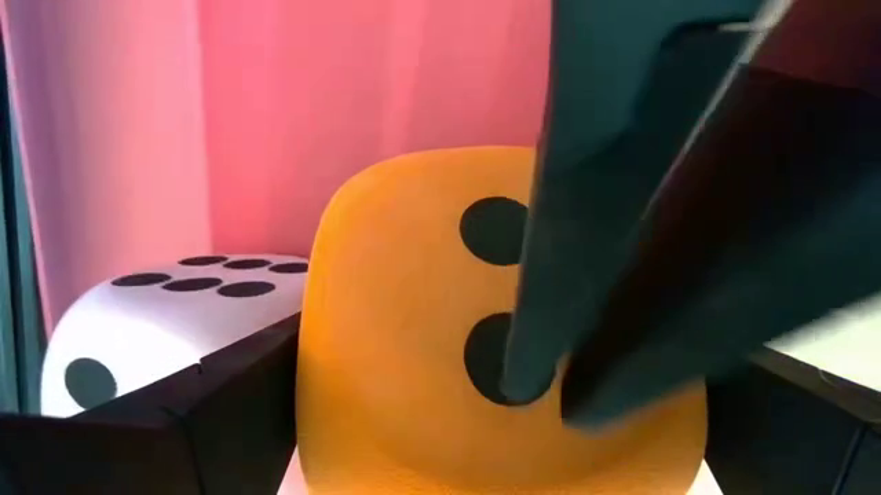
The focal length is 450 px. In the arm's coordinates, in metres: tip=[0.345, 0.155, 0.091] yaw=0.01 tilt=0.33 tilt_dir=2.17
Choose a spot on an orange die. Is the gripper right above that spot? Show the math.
Orange die: pixel (412, 343)
Going straight down, the gripper lands at: (485, 329)
Gap right in the picture: about -0.010 m
Gap up in the picture: about 0.005 m (measured parallel to the ground, though from here the point appears below the landing spot)
Picture right, in the arm's axes = (cos(yaw), sin(yaw)) = (cos(0.01), sin(0.01)) = (1.000, 0.010)
Picture up, in the arm's axes = (-sin(yaw), cos(yaw)) = (-0.010, 1.000)
Move = gap right * picture right + gap up * picture up = -0.010 * (1.000, 0.010) + 0.005 * (-0.010, 1.000) = (-0.010, 0.005) m
Target = tip + move = (0.345, 0.155) + (-0.010, 0.005) = (0.335, 0.160) m
Length of the move = sqrt((-0.010)^2 + 0.005^2) = 0.011 m
Lined up (within 0.02 m)? 0.011 < 0.02, so yes
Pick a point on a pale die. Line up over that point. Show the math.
Pale die: pixel (181, 310)
Going straight down, the gripper lands at: (485, 329)
Gap right in the picture: about -0.089 m
Gap up in the picture: about 0.001 m
Picture right, in the arm's axes = (cos(yaw), sin(yaw)) = (cos(0.01), sin(0.01)) = (1.000, 0.010)
Picture up, in the arm's axes = (-sin(yaw), cos(yaw)) = (-0.010, 1.000)
Move = gap right * picture right + gap up * picture up = -0.089 * (1.000, 0.010) + 0.001 * (-0.010, 1.000) = (-0.089, 0.000) m
Target = tip + move = (0.345, 0.155) + (-0.089, 0.000) = (0.256, 0.155) m
Length of the move = sqrt((-0.089)^2 + 0.000^2) = 0.089 m
Lined up already (within 0.02 m)? 0.089 >= 0.02, so no
